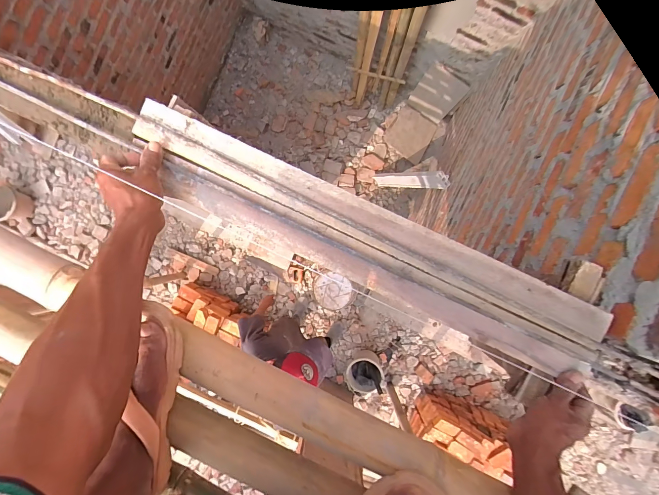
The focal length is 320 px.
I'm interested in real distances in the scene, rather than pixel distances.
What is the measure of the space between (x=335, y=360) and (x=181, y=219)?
1.582 m

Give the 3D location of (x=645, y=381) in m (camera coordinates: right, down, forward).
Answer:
(0.480, 0.203, 0.483)

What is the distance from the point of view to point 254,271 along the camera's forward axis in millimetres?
2420

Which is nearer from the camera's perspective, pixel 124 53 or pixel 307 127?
pixel 124 53

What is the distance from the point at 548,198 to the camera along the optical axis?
0.751 metres

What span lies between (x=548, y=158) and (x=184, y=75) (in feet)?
7.008

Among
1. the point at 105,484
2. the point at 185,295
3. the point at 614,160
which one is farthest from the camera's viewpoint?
the point at 185,295

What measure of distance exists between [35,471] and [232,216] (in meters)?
0.343

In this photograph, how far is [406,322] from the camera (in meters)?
2.287

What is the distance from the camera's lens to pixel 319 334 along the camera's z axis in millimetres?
2367

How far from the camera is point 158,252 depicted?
2.418 meters

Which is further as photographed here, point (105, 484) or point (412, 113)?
point (412, 113)

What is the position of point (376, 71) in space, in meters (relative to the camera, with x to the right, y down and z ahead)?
(0.296, -1.101, 1.998)

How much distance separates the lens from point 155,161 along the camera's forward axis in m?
0.450

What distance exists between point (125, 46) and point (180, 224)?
3.966 ft

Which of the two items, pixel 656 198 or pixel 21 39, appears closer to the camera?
pixel 656 198

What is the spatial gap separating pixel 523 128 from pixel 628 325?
838 millimetres

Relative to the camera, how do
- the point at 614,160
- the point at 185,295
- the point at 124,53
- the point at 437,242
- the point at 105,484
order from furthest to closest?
1. the point at 185,295
2. the point at 124,53
3. the point at 614,160
4. the point at 437,242
5. the point at 105,484

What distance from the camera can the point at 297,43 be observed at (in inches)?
91.98

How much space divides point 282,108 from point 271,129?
0.178 metres

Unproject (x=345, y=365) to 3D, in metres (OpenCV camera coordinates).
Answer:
(0.121, 0.872, 2.353)

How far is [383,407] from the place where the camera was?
7.742ft

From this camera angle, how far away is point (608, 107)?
696mm
